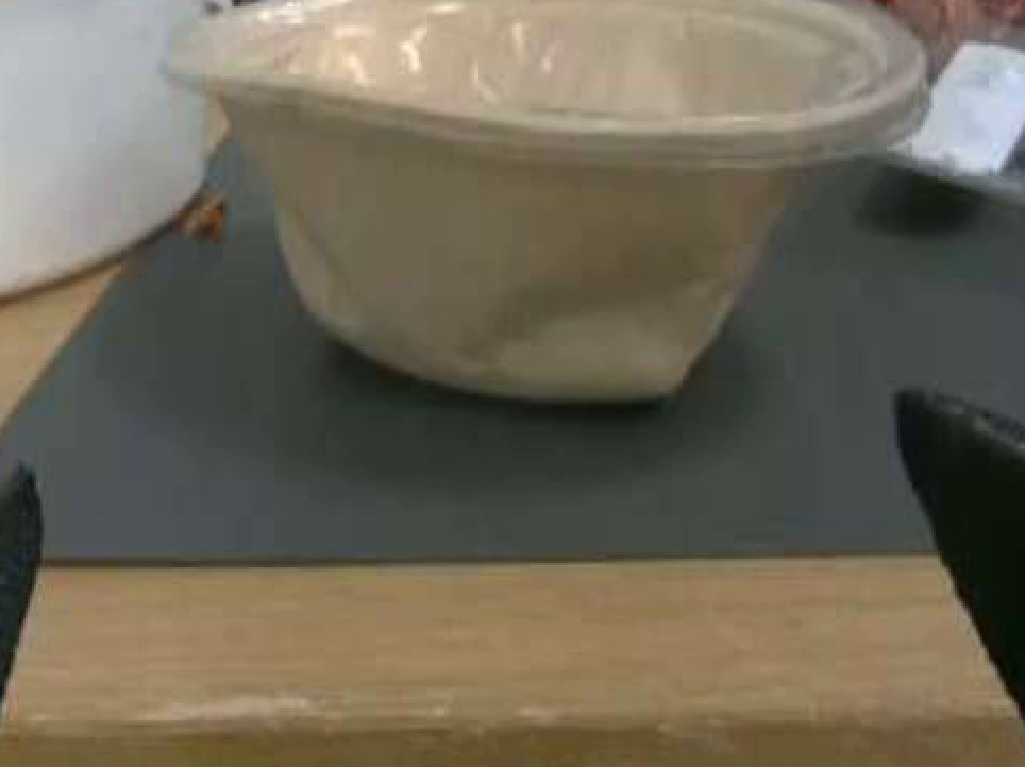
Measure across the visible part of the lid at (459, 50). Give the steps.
Physical span ≈ 20.3 cm
Endpoints: (182, 37), (924, 72)
Apparent span = √((924 − 182)² + (72 − 37)²) = 743 px
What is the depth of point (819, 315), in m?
0.299
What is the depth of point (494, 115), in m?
0.212
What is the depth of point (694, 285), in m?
0.239
